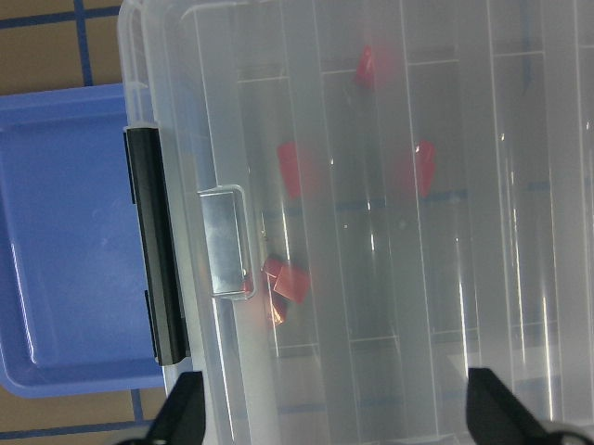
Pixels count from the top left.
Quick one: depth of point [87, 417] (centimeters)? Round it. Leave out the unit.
53
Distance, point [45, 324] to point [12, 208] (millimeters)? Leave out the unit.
141
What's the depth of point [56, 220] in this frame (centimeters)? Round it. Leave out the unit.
49
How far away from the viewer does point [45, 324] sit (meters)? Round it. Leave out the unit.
0.51
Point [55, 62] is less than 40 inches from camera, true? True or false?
true
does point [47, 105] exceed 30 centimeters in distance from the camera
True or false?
true
